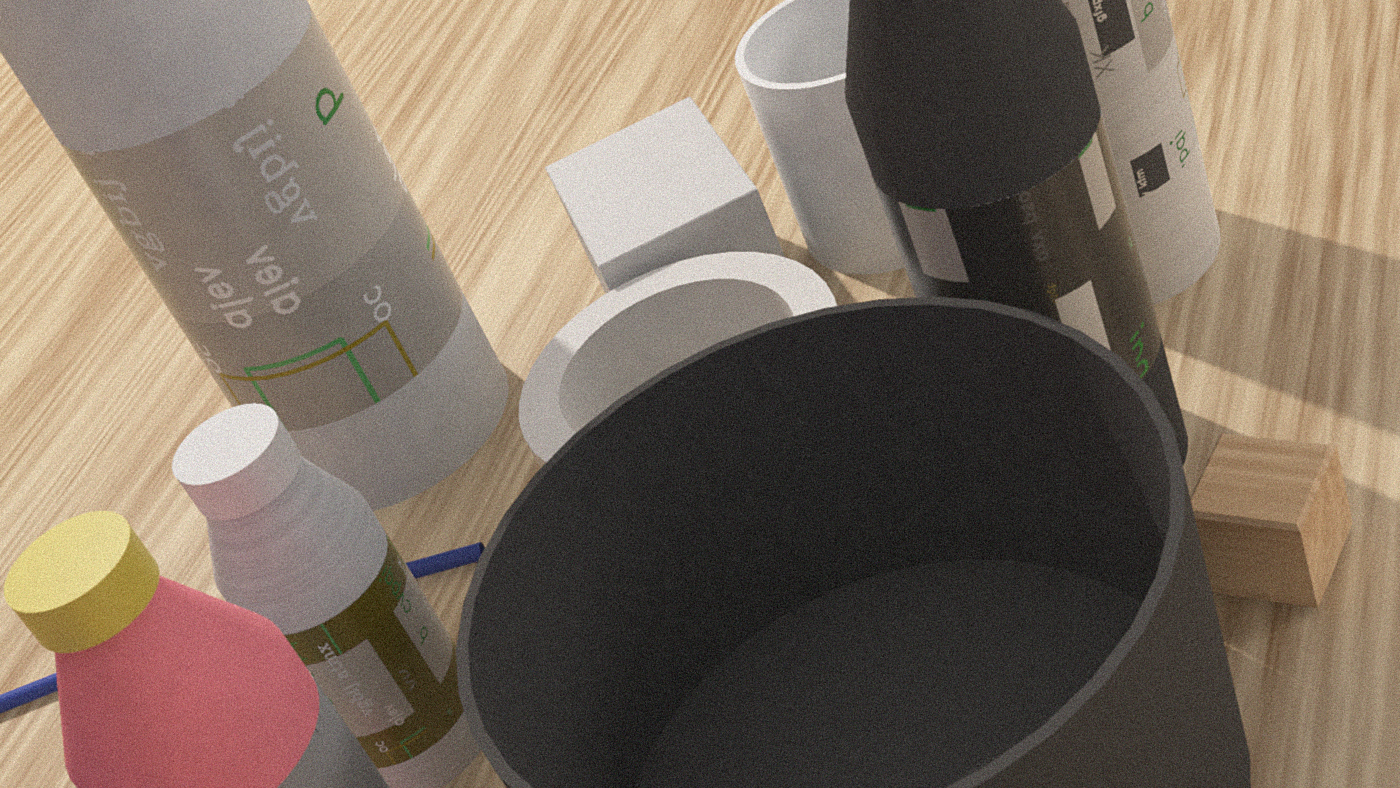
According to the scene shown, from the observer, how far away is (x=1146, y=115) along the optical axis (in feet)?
1.895

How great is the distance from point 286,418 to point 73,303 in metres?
0.259

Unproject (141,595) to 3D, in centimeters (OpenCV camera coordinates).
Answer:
(-12.0, 4.3, 42.7)

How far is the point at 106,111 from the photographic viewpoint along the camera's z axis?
0.578m

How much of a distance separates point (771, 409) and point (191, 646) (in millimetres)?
166

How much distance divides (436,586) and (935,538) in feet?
0.563

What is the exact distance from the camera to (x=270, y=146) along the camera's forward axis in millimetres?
596

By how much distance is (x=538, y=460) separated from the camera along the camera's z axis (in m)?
0.589

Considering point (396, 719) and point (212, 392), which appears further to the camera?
point (212, 392)

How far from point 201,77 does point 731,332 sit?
0.181 meters

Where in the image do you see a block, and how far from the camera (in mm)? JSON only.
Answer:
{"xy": [1271, 518], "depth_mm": 491}

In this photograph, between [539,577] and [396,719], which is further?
[396,719]

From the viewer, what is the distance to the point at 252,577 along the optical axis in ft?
1.689

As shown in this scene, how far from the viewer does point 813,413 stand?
527 millimetres

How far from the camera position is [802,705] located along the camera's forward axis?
1.755ft

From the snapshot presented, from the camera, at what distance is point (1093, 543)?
52.2cm

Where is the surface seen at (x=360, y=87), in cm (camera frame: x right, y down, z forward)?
(-15.9, -14.4, 93.1)

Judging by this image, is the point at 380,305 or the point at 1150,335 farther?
the point at 380,305
